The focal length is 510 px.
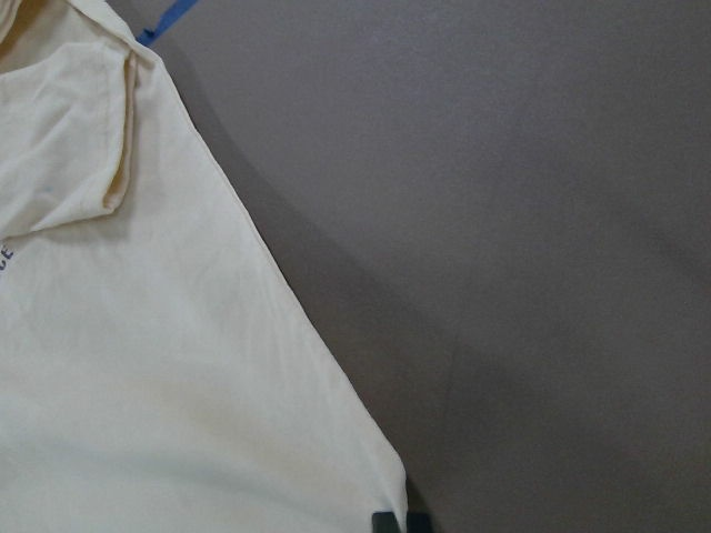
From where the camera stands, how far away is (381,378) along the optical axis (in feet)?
0.663

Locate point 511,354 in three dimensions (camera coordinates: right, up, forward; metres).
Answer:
(0.057, -0.033, 0.188)

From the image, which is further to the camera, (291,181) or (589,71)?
(291,181)

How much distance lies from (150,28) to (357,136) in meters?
0.138

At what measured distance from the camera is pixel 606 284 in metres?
0.182

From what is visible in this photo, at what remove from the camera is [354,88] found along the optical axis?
0.227 metres

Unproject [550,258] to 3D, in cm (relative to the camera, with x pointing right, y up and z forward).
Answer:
(7.1, 0.2, 19.0)

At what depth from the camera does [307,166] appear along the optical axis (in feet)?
0.749

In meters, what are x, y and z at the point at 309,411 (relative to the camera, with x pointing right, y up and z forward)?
(-0.019, -0.058, 0.202)

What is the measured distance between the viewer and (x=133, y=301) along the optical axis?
243 millimetres

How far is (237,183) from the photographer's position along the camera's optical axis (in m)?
0.238

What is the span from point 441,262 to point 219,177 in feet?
0.371

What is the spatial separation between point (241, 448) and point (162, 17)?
221 millimetres

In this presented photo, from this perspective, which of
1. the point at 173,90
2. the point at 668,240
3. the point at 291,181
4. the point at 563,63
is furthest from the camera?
the point at 173,90

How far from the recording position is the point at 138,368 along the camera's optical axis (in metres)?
0.236

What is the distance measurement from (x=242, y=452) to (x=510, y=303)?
124 mm

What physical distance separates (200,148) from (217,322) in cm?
8.5

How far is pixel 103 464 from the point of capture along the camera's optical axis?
0.232 metres

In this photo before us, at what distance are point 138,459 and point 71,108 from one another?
0.590ft

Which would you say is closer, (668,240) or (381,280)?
(668,240)

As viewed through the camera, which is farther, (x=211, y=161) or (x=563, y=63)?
(x=211, y=161)

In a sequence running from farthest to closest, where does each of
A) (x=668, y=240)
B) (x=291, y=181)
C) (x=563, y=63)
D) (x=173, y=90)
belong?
(x=173, y=90) → (x=291, y=181) → (x=563, y=63) → (x=668, y=240)

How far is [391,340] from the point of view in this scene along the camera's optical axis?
20.3cm
